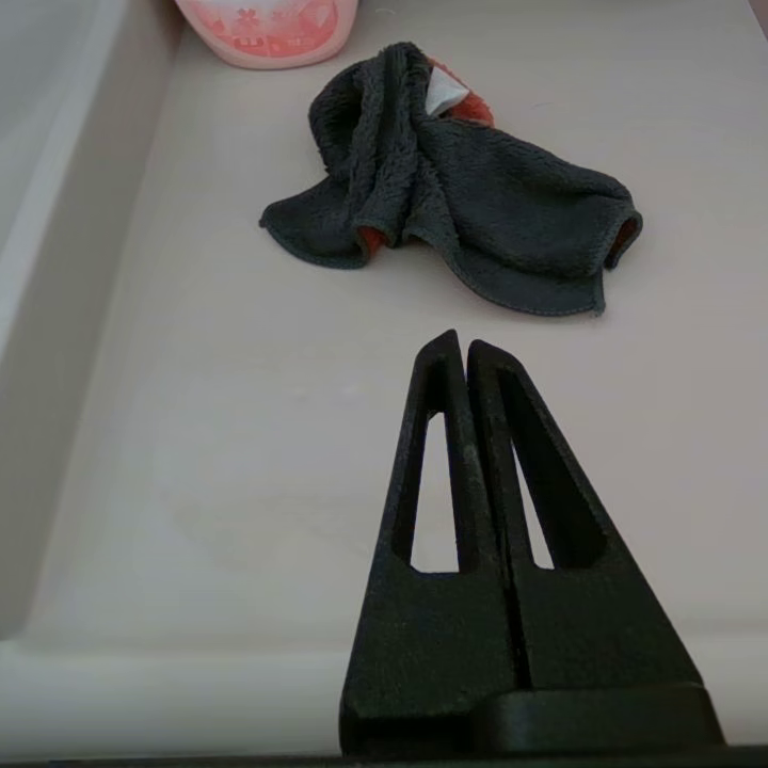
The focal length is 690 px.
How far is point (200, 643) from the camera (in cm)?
25.2
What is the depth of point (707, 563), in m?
0.262
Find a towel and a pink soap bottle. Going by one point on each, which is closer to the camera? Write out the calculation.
Towel: at (529, 220), depth: about 32.7 cm
Pink soap bottle: at (264, 33), depth: about 36.5 cm
Compare the depths: 32.7 < 36.5
Closer to the camera: towel
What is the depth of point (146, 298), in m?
0.332
